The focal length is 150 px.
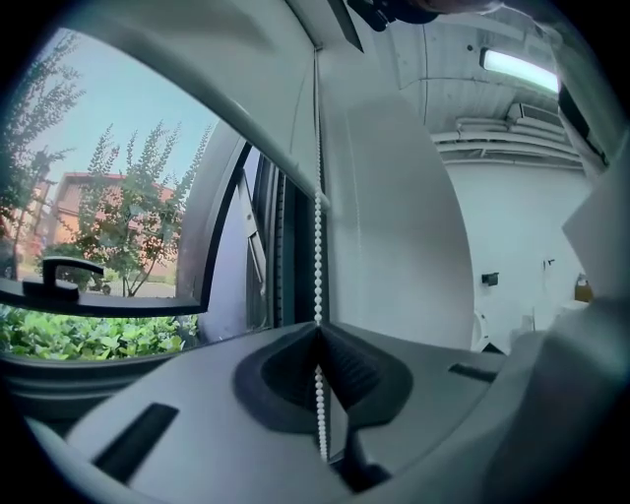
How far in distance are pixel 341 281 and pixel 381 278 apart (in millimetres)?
65

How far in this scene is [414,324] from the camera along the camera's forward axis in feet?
0.597

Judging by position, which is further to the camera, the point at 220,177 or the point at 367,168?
the point at 220,177

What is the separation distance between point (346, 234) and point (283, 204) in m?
0.115

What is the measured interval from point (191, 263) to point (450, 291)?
0.488m

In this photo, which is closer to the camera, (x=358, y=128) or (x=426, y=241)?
(x=426, y=241)

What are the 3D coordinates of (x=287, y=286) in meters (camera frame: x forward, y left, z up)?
(0.202, 0.039, -0.051)

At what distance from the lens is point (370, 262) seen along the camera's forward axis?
0.746ft

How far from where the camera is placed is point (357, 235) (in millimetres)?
243

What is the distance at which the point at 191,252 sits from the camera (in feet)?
0.914

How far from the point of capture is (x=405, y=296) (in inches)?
7.71

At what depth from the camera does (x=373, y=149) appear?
252mm

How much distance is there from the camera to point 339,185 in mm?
274

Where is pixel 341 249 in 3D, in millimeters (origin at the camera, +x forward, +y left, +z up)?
(252, -44, 2)

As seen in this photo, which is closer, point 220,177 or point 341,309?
point 341,309

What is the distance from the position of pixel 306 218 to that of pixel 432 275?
21.6 cm

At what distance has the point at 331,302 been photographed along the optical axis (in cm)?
24.1
